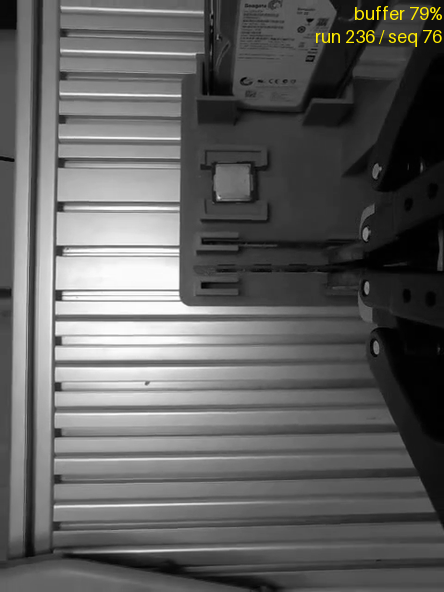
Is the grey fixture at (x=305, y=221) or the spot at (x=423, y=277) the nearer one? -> The spot at (x=423, y=277).
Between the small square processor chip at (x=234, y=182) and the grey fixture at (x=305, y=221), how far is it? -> 7.0 centimetres.
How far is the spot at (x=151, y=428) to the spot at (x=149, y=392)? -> 3.1 centimetres.
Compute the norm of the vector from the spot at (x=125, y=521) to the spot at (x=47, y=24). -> 44.4 centimetres.
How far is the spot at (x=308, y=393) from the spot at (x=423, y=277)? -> 26.0 centimetres.
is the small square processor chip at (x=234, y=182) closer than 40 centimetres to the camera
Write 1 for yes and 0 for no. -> 1
